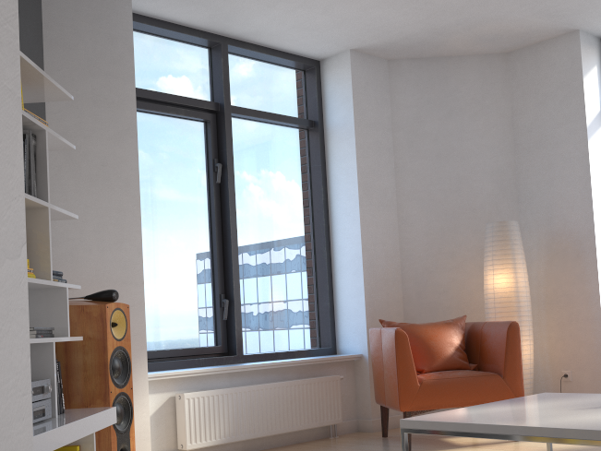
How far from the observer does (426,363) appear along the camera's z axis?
550cm

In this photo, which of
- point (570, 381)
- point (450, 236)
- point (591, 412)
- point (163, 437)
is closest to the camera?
point (591, 412)

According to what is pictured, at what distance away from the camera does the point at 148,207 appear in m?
5.64

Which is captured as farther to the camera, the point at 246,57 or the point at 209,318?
the point at 246,57

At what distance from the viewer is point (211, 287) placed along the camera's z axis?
5.91 metres

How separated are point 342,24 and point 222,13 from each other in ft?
2.92

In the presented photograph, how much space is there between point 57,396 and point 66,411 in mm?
173

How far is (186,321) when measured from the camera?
5726 mm

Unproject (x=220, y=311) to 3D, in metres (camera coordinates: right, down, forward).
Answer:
(-0.58, 0.62, 5.87)

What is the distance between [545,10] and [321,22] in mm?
1604

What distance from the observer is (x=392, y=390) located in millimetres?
5253

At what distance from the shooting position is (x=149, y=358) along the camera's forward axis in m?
5.43

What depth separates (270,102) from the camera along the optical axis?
6534 mm

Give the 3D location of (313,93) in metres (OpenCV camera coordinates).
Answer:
(0.11, -1.07, 6.75)

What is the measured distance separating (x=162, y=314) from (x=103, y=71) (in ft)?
5.41

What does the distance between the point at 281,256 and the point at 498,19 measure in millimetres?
2402

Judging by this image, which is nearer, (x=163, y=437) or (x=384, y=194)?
(x=163, y=437)

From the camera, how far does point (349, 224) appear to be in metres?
6.45

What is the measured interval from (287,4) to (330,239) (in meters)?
1.91

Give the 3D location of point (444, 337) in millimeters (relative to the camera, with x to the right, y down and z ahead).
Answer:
(1003, 777, 5636)

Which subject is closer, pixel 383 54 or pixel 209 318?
pixel 209 318

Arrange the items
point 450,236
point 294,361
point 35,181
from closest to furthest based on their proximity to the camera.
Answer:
point 35,181 → point 294,361 → point 450,236

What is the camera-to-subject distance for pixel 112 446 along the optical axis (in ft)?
13.3
